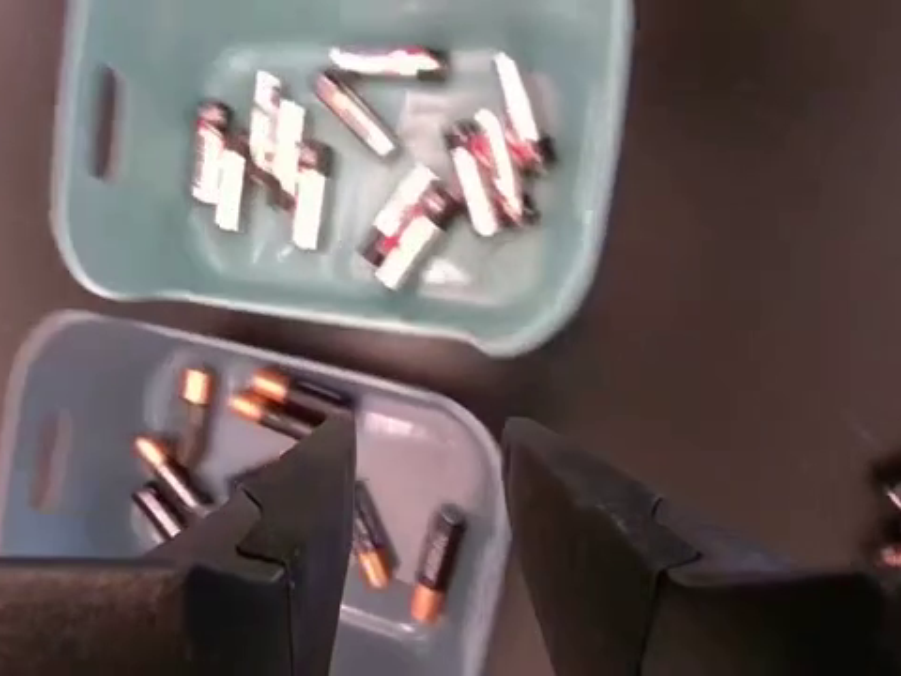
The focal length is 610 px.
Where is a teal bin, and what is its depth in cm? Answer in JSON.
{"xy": [158, 53], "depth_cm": 27.2}
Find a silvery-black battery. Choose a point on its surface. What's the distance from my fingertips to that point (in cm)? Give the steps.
Where the fingertips would meet: at (431, 450), depth ≈ 11.0 cm
Silvery-black battery: at (389, 62), depth ≈ 26.8 cm
Ahead = object depth - fingertip depth = 26.8 - 11.0 = 15.8 cm
Right of the fingertips ≈ -0.4 cm
Down from the fingertips ≈ -14.4 cm
Total distance = √(ahead² + right² + down²) = √(15.8² + (-0.4)² + (-14.4)²) = 21.4 cm
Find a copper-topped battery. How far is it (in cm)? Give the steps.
Pixel: (447, 528)
Edges: (422, 620), (452, 505)
Span in pixels = √((452 - 422)² + (620 - 505)²) = 119 px
Physical span ≈ 5.3 cm
Distance = focal length · physical span / span in pixels = 610 · 5.3 / 119 = 27.2 cm
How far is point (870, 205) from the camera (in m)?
0.234
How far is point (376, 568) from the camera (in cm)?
27.9
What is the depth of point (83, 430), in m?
0.282
